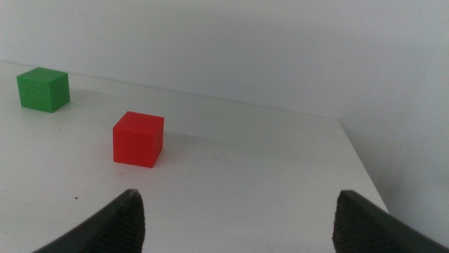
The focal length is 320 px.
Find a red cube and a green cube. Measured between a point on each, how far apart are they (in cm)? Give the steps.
Red cube: at (137, 130), depth ≈ 39.4 cm
Green cube: at (43, 83), depth ≈ 47.5 cm
Difference across the image ≈ 17.6 cm
Depth difference = 47.5 − 39.4 = 8.1 cm
Total distance = √(difference across the image² + depth difference²) = √(17.6² + 8.1²) = 19.4 cm
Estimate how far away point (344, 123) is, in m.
0.66
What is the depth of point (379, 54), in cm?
59.0
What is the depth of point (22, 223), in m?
0.30
